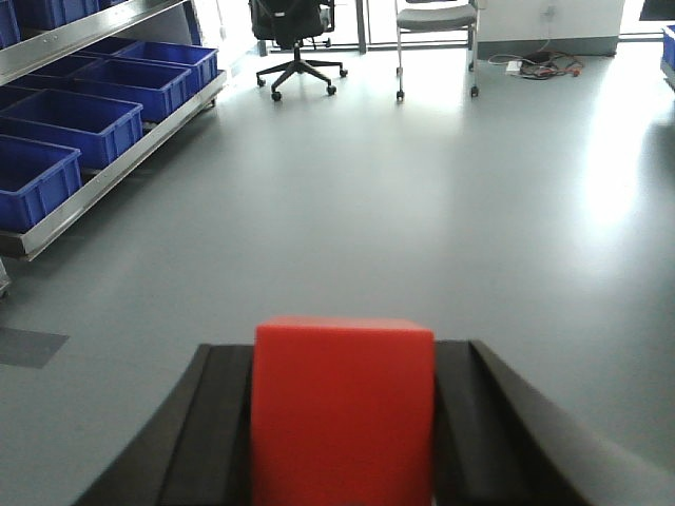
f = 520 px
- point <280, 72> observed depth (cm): 388
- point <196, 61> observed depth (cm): 312
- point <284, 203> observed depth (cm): 223
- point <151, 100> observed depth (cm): 254
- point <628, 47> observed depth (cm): 355
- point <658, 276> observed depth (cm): 160
